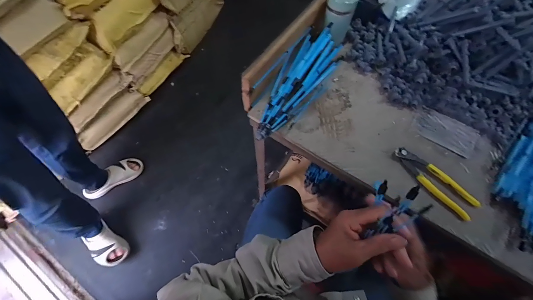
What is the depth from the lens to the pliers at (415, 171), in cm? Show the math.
Edge pixels: (393, 153), (470, 216)
Actual size across the line of sight ≈ 19.2 cm
Apparent size = √((470 − 393)² + (216 − 153)²) = 99 px
Focal length ≈ 240 px
Distance = focal length × actual size ÷ apparent size = 240 × 19.2 ÷ 99 = 46.5 cm
